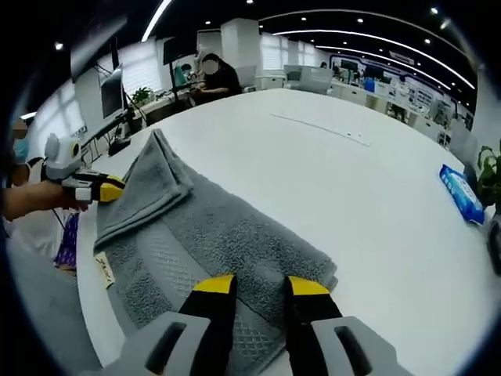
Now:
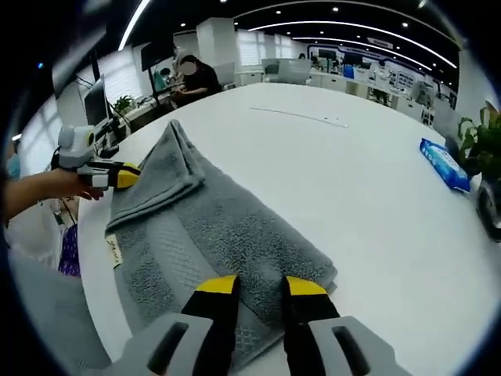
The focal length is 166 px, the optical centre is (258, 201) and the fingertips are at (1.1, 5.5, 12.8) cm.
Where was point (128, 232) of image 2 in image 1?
[117, 248]
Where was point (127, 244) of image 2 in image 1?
[118, 260]
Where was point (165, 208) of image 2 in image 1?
[154, 221]
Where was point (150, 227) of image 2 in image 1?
[140, 241]
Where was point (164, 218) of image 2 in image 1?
[154, 230]
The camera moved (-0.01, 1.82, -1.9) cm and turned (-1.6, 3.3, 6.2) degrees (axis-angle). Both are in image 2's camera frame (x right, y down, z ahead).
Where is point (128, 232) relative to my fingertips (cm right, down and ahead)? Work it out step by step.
Match in image 1: (117, 248)
Lens distortion: too large to triangulate
Depth ≈ 14.6 cm
Right of the camera ≈ -15.0 cm
Down from the camera ≈ 3.5 cm
Offset = (right, down, depth) - fingertips = (-15.0, 3.5, 14.6) - (1.1, 5.5, 12.8) = (-16.1, -2.0, 1.8) cm
Would closing now pinch that exact spot? no
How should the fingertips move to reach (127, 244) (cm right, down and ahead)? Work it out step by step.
Match in image 1: (118, 260)
Lens distortion: too large to triangulate
Depth ≈ 13.6 cm
Right of the camera ≈ -14.3 cm
Down from the camera ≈ 4.6 cm
Offset = (right, down, depth) - fingertips = (-14.3, 4.6, 13.6) - (1.1, 5.5, 12.8) = (-15.4, -0.9, 0.8) cm
Would closing now pinch that exact spot? no
